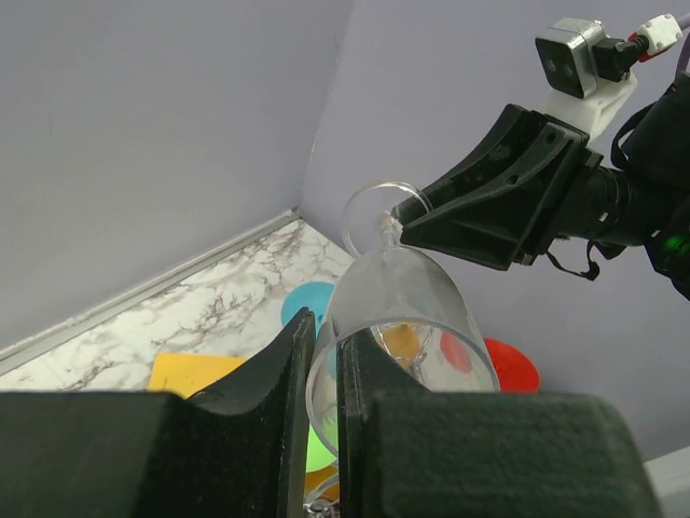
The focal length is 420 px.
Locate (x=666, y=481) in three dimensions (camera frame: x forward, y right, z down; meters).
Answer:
(0.481, 0.365, 0.249)

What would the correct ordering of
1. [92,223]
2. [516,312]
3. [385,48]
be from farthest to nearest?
[516,312] → [385,48] → [92,223]

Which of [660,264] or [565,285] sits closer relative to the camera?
[660,264]

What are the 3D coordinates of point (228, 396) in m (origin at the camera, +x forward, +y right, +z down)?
(0.074, -0.021, 0.023)

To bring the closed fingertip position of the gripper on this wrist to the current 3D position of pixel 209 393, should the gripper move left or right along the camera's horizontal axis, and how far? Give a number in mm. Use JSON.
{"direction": "left", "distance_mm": 18}

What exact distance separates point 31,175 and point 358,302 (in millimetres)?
538

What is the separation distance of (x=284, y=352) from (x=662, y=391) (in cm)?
91.6

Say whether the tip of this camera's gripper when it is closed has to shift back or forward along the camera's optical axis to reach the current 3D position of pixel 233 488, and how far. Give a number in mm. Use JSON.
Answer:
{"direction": "back", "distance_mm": 100}

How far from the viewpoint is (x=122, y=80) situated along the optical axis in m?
0.517

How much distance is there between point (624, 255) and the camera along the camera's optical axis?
2.297 feet

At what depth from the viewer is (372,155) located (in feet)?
2.935

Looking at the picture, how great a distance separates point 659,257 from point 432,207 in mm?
173

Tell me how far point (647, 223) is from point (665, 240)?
1.7 cm

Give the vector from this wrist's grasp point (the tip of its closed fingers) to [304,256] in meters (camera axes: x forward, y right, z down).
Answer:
(0.787, -0.091, -0.037)

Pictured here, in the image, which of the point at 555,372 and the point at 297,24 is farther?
the point at 555,372

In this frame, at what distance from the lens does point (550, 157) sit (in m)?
0.257

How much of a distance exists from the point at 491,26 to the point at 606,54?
0.494 meters

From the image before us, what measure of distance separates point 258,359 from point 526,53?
72.3 centimetres

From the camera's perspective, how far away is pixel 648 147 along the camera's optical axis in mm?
287

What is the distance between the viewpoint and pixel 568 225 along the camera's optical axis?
290 millimetres

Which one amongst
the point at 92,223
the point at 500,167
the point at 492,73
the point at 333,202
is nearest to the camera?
the point at 500,167

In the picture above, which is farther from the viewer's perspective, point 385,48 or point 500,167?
point 385,48

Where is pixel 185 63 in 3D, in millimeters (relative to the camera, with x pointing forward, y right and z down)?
(573, -223, -275)

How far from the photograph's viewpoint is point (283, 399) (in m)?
0.072

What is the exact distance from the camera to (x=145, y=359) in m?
0.657

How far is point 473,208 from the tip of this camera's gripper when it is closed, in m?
0.168

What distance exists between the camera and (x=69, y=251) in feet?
1.970
